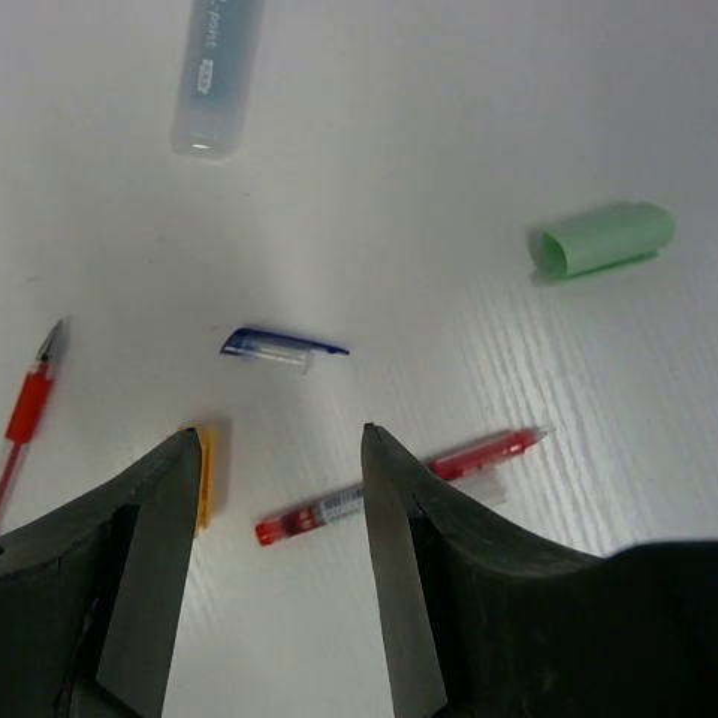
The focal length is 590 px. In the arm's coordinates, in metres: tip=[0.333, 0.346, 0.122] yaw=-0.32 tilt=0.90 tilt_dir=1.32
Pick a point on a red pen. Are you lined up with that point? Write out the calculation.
Red pen: pixel (30, 404)
Going straight down, the gripper lands at: (309, 416)
Gap right in the image ≈ -0.115 m
Gap up in the image ≈ 0.006 m
Image right, in the arm's axes = (cos(yaw), sin(yaw)) = (cos(-0.32), sin(-0.32)) = (0.949, -0.315)
Image up, in the arm's axes = (-sin(yaw), cos(yaw)) = (0.315, 0.949)
Move = gap right × image right + gap up × image up = -0.115 × (0.949, -0.315) + 0.006 × (0.315, 0.949) = (-0.107, 0.042) m
Target = tip + move = (0.333, 0.346) + (-0.107, 0.042) = (0.226, 0.388) m
Length of the move = √((-0.107)² + 0.042²) = 0.115 m
Lined up (within 0.02 m)? 0.115 ≥ 0.02, so no
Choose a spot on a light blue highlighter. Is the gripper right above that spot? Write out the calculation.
Light blue highlighter: pixel (223, 36)
Going straight down, the gripper lands at: (309, 416)
Gap right in the image ≈ -0.029 m
Gap up in the image ≈ 0.146 m
Image right, in the arm's axes = (cos(yaw), sin(yaw)) = (cos(-0.32), sin(-0.32)) = (0.949, -0.315)
Image up, in the arm's axes = (-sin(yaw), cos(yaw)) = (0.315, 0.949)
Move = gap right × image right + gap up × image up = -0.029 × (0.949, -0.315) + 0.146 × (0.315, 0.949) = (0.018, 0.148) m
Target = tip + move = (0.333, 0.346) + (0.018, 0.148) = (0.351, 0.494) m
Length of the move = √(0.018² + 0.148²) = 0.149 m
Lined up (within 0.02 m)? 0.149 ≥ 0.02, so no
